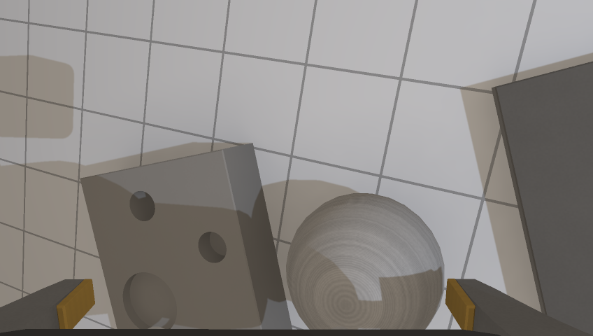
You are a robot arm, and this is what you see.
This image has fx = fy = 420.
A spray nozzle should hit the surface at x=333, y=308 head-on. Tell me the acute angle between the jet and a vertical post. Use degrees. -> 10
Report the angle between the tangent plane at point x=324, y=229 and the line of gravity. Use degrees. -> 40
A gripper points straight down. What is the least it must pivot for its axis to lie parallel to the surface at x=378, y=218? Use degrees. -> 27
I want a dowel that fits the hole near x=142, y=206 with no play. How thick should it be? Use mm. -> 14
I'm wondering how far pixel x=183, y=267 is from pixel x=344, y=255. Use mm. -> 84
